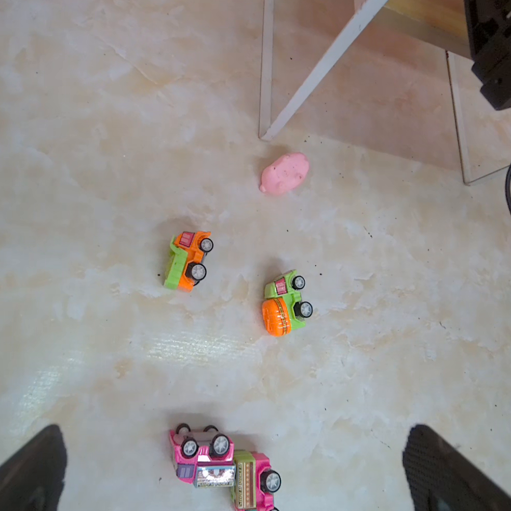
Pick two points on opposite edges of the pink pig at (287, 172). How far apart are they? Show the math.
True size ≈ 5.1 cm
Opposite edges: (262, 191), (306, 158)
Size in the image = √((306 - 262)² + (191 - 158)²) = 55 px
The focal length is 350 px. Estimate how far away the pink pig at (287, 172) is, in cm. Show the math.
Distance from the camera = focal length · true size / size in the image = 350 · 5.1 / 55 = 32.5 cm
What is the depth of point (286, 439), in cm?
29.7
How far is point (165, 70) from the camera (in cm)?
34.2
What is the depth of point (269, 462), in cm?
26.6
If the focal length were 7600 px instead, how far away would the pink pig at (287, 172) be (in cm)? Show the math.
Distance from the camera = focal length · true size / size in the image = 7600 · 5.1 / 55 = 704.7 cm
